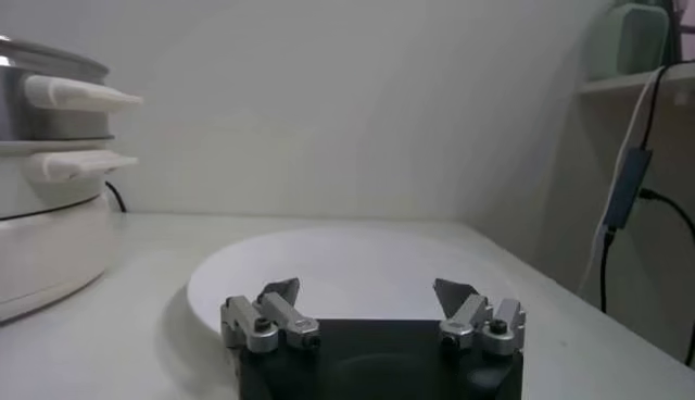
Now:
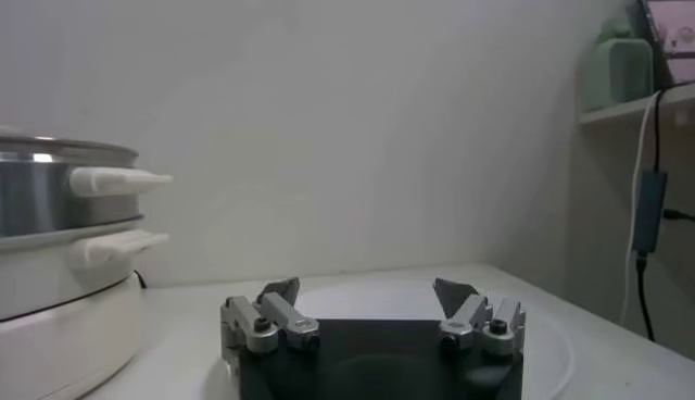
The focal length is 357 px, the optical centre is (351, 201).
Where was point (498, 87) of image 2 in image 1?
[502, 43]
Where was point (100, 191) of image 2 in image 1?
[60, 104]
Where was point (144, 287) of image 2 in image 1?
[122, 207]
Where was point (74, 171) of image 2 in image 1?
[29, 78]
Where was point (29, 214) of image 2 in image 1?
out of view
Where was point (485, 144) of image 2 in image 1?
[480, 102]
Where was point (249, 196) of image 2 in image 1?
[231, 129]
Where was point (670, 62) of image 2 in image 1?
[684, 36]
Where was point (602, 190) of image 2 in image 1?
[587, 163]
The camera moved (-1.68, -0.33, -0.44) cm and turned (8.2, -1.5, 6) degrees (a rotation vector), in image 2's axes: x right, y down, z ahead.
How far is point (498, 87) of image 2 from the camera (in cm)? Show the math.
Match in image 1: (502, 43)
Lens distortion: small
With the camera's turn undone = (502, 43) rotated by (-8.2, 1.5, -6) degrees = (491, 85)
Parallax in x = 491 − 498 = -7 px, too small to triangulate
Depth ≈ 70.5 cm
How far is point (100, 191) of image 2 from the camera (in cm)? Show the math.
Match in image 1: (60, 104)
Lens distortion: small
With the camera's turn undone = (60, 104) rotated by (-8.2, 1.5, -6) degrees = (76, 187)
Parallax in x = 76 − 100 = -24 px
Pixels from centre = 76 − 351 = -275 px
Depth = (focal length × move right − pixels from centre × move ahead) ÷ parallax = (357 × (-1.68) − (-275) × (-0.44)) ÷ (-24) = (-599.76 − 121) ÷ (-24) = -720.76 ÷ (-24) = 30.0 cm
